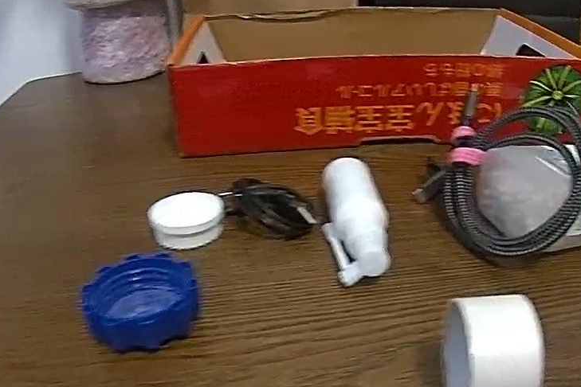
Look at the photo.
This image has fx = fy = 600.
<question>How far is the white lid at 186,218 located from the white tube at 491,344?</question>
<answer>19.2 cm</answer>
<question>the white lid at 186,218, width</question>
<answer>4.1 cm</answer>
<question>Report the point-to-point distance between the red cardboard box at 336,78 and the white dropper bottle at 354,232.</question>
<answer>16.0 cm</answer>
